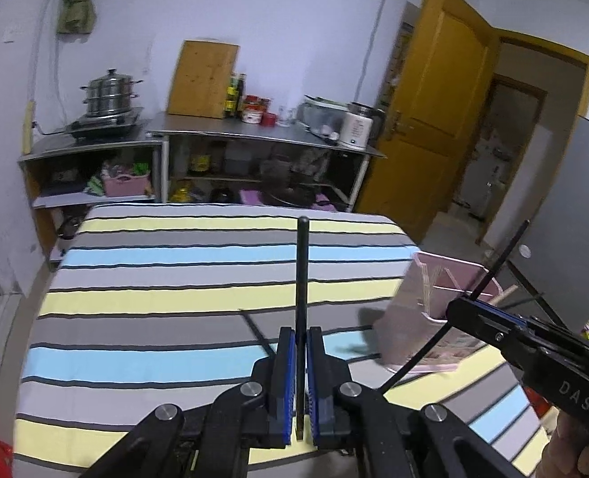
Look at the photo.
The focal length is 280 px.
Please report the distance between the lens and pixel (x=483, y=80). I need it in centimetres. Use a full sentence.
In camera coordinates, pixel (x=483, y=80) has a depth of 136.8 cm.
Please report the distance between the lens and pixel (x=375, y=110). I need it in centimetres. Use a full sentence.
In camera coordinates, pixel (x=375, y=110) has a depth of 125.4 cm.
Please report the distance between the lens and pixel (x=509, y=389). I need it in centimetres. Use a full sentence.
In camera coordinates, pixel (x=509, y=389) has a depth of 31.3 cm.
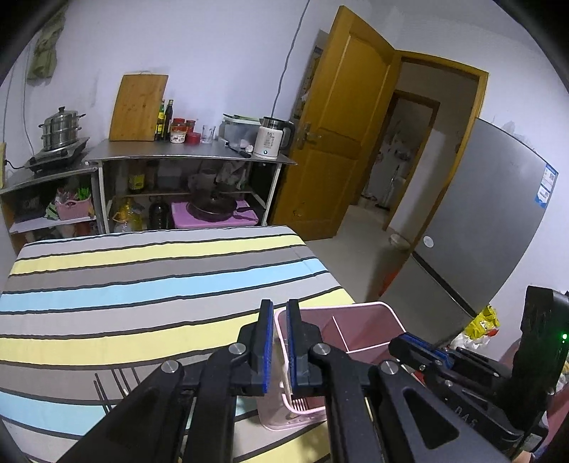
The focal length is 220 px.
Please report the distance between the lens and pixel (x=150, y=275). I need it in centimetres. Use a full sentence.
In camera coordinates, pixel (x=150, y=275) has a depth of 34.3 cm.
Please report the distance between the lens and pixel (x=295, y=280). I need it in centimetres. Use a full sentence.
In camera coordinates, pixel (x=295, y=280) has a depth of 44.8 cm.
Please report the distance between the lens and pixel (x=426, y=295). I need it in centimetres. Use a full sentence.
In camera coordinates, pixel (x=426, y=295) has a depth of 89.9 cm.
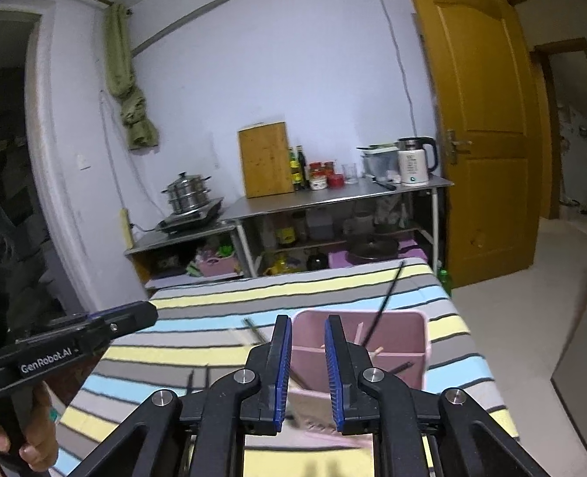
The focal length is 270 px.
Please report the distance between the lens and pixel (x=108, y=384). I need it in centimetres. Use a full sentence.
In camera coordinates, pixel (x=108, y=384) has a depth of 39.1 cm.
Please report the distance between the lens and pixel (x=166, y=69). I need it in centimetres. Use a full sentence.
In camera coordinates, pixel (x=166, y=69) has a depth of 144.4 cm.
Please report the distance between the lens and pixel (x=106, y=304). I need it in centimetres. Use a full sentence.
In camera coordinates, pixel (x=106, y=304) has a depth of 119.8 cm.
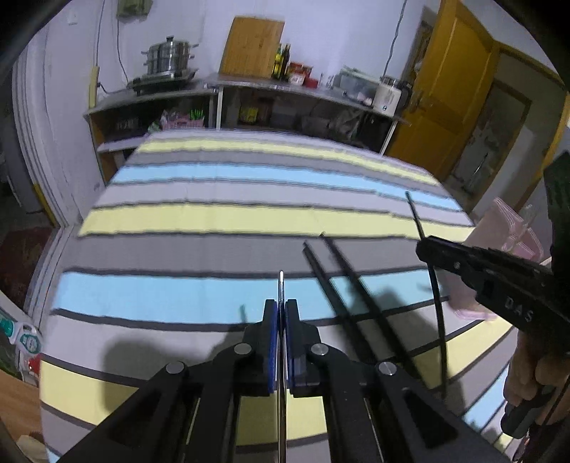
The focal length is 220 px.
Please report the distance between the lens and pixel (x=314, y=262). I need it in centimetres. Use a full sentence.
In camera coordinates, pixel (x=314, y=262) has a depth of 23.0 cm.
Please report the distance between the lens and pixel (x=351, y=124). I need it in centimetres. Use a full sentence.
In camera coordinates, pixel (x=351, y=124) has a depth of 131.5 cm.
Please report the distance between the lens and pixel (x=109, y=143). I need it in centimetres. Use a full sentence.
In camera coordinates, pixel (x=109, y=143) has a depth of 83.3 cm.
